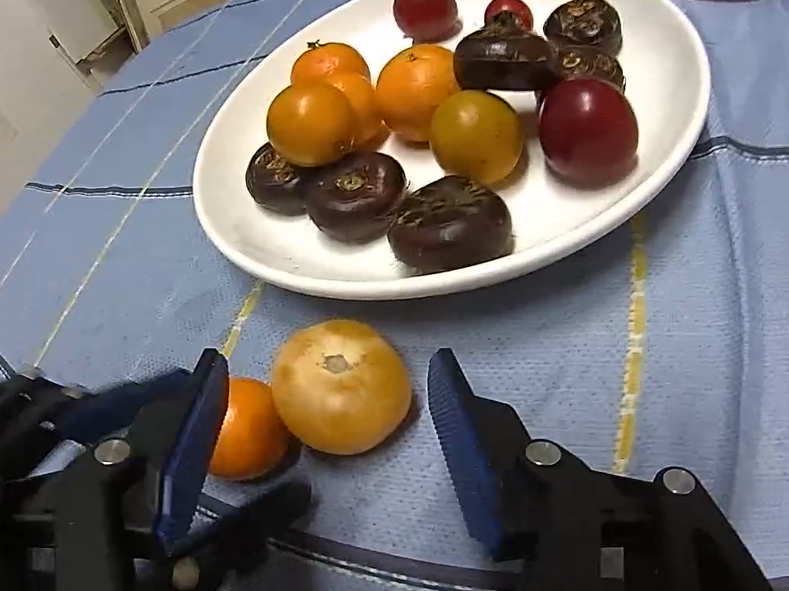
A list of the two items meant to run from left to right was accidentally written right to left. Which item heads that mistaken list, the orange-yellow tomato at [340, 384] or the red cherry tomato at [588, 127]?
The red cherry tomato.
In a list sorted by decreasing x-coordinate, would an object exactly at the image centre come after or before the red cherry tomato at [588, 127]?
After.
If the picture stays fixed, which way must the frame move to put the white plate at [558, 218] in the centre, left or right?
Right.
